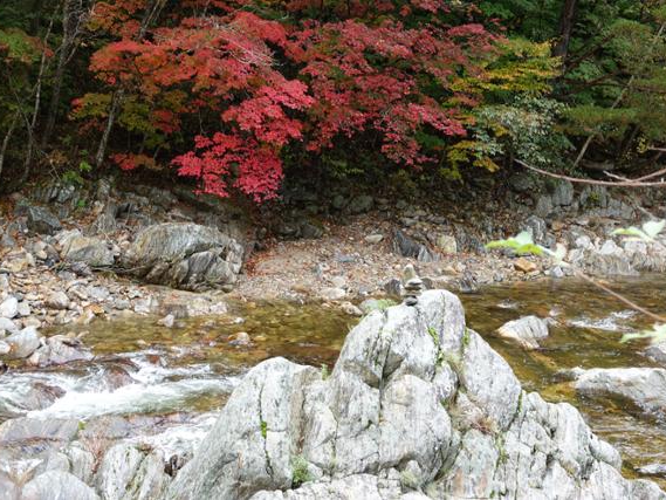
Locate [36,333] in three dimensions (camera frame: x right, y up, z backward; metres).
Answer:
(-4.31, -1.21, -8.43)

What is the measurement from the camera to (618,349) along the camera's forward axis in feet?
31.9

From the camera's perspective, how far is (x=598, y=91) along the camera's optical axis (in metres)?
20.1

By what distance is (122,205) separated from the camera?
1231 cm

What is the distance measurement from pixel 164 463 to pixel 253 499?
1.22 meters

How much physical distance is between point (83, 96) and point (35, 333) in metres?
6.81

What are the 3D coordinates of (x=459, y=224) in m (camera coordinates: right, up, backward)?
(3.51, 0.72, -16.34)

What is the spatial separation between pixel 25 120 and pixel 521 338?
415 inches

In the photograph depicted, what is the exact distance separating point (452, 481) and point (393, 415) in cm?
75

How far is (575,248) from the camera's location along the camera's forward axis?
659 inches

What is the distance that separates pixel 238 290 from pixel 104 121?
5453 mm

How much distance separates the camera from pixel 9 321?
8721 mm

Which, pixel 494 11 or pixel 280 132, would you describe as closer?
pixel 280 132

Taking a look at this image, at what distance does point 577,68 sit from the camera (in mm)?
19202

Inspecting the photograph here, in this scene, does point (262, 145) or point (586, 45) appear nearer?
point (262, 145)

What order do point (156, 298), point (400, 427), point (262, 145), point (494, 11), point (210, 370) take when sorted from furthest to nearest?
point (494, 11) > point (262, 145) > point (156, 298) > point (210, 370) > point (400, 427)

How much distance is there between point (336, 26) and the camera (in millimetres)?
12738

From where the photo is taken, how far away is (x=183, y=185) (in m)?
13.8

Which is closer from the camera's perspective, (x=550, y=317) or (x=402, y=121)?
(x=550, y=317)

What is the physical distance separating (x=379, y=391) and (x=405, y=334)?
0.60 metres

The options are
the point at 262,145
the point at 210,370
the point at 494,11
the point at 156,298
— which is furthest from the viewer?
the point at 494,11

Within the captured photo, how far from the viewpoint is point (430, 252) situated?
14.7 metres

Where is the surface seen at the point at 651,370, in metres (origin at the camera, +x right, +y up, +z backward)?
(4.35, -1.65, -8.08)
